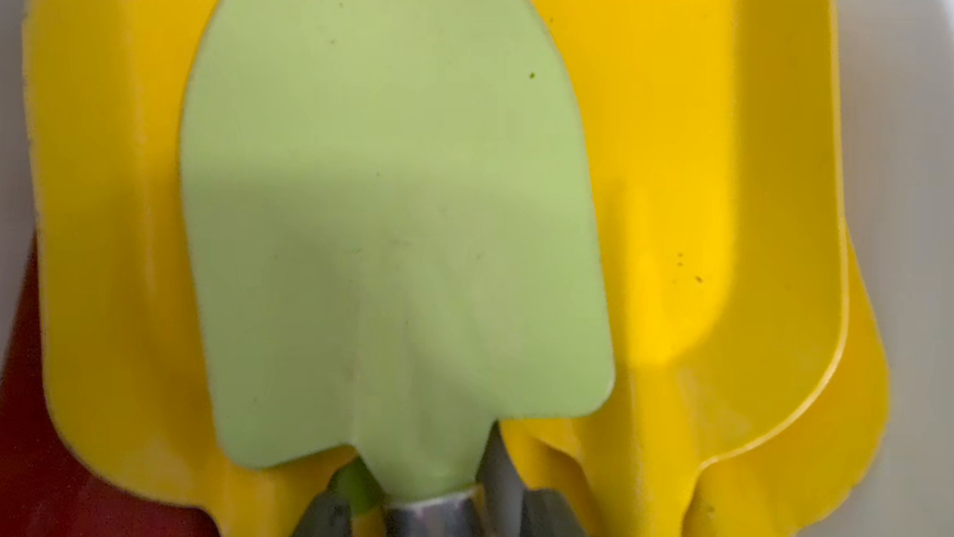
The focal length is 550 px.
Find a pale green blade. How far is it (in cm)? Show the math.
Pixel: (394, 234)
Opposite edges: (184, 217), (587, 162)
Span in the image = √((587 - 184)² + (217 - 162)²) = 407 px
Actual span ≈ 6.7 cm
Distance from the camera = focal length × actual span / span in the image = 550 × 6.7 / 407 = 9.1 cm
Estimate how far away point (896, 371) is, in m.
0.095
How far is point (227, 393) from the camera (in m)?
0.088
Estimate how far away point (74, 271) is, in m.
0.081
